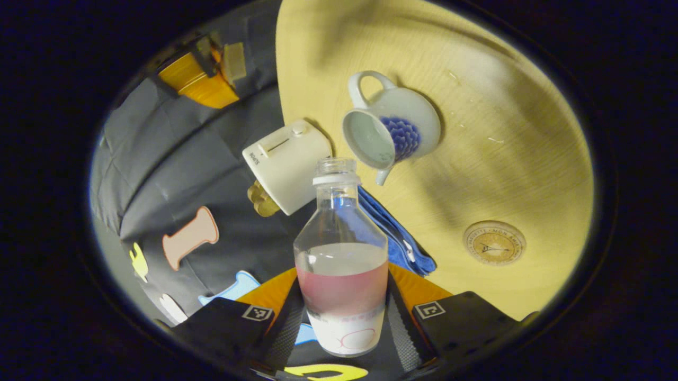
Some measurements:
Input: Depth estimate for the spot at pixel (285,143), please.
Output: 28.4 cm
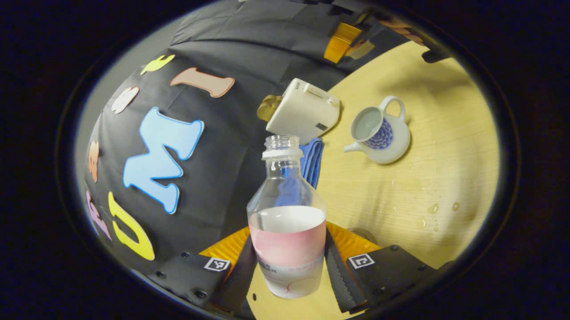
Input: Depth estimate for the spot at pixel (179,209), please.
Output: 35.8 cm
